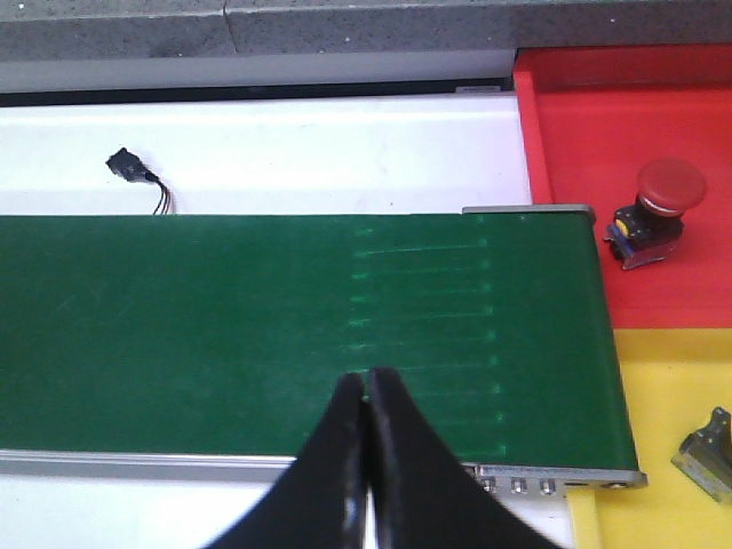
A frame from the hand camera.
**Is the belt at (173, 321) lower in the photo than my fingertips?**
Nope.

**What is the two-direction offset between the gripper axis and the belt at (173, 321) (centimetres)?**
Move 10.9 centimetres to the left and 7.3 centimetres down.

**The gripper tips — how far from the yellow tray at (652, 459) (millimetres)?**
Roughly 269 millimetres.

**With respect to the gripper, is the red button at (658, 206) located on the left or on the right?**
Easy: right.

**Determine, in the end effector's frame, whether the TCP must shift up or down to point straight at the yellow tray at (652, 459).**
It's down in the gripper's frame.

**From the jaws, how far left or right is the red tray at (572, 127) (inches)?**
My estimate is 6.6 inches to the right.

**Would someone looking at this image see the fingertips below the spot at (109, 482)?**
Nope.

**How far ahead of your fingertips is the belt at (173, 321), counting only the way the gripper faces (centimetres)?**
19.0 centimetres or so.

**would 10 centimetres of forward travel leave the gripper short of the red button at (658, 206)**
Yep.

